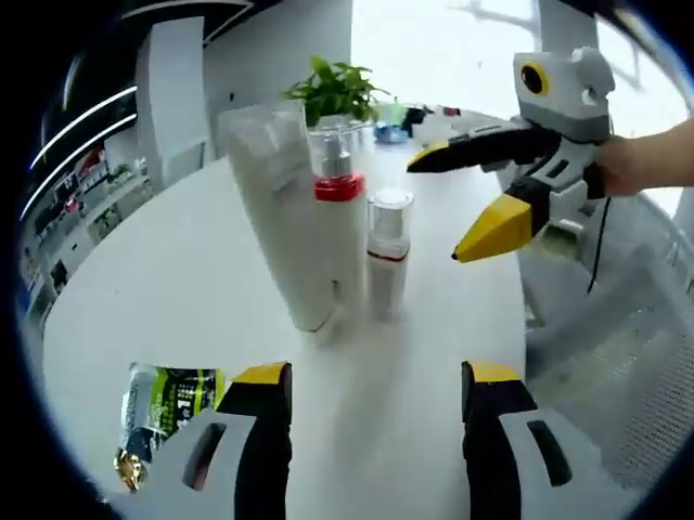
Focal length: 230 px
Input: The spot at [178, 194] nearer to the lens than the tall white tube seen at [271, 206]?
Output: No
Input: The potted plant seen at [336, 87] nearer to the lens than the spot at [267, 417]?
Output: No
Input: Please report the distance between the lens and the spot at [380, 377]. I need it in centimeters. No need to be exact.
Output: 18 centimeters
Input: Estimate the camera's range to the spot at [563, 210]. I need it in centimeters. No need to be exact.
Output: 11 centimeters
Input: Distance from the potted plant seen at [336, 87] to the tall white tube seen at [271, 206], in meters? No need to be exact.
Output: 0.80 meters
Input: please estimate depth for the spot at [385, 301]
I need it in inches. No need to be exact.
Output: 8 inches
